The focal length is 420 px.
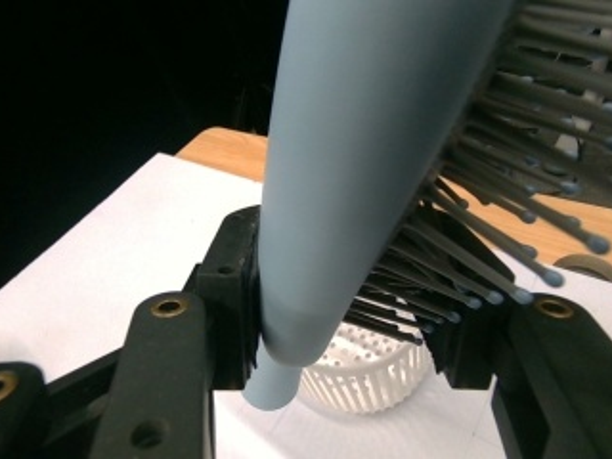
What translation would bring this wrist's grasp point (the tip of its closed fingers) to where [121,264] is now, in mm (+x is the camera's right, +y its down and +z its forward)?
(-216, 33, 353)

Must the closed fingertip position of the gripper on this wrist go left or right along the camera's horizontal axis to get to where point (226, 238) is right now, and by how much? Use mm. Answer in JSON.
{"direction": "left", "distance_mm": 25}

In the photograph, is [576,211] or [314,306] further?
[576,211]

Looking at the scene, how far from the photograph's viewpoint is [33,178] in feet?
3.318

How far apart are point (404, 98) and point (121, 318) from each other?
0.426m

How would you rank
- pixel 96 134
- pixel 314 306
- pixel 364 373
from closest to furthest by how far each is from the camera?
pixel 314 306 < pixel 364 373 < pixel 96 134

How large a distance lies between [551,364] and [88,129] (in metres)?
1.252

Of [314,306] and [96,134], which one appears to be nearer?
[314,306]

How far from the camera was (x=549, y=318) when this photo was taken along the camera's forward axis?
0.069 meters

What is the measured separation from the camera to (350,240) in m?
0.062

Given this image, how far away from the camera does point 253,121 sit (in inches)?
61.78

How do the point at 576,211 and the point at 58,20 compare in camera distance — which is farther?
the point at 58,20

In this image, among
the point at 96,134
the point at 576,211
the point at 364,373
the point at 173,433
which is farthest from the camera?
the point at 96,134

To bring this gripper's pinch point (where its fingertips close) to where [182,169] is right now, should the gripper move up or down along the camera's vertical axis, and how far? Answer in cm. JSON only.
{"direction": "up", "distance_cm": 8.9}

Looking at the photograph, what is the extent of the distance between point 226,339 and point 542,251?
36.3 centimetres

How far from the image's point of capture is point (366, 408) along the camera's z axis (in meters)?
0.274

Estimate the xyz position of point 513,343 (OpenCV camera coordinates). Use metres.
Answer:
(0.035, 0.019, 0.070)

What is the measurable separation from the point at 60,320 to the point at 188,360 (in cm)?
44.6

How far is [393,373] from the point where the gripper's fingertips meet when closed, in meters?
0.156

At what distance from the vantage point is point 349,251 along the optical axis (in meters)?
0.065

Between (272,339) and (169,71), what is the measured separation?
4.554 ft

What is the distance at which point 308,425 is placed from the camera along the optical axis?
0.296 meters

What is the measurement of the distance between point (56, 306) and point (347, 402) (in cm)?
34.6

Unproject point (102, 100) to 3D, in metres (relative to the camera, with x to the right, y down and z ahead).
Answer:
(-0.558, -0.354, 1.131)

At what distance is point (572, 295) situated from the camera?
0.312 m

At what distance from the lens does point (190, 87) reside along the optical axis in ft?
4.556

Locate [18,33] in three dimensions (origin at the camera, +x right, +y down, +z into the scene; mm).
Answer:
(-644, -439, 919)
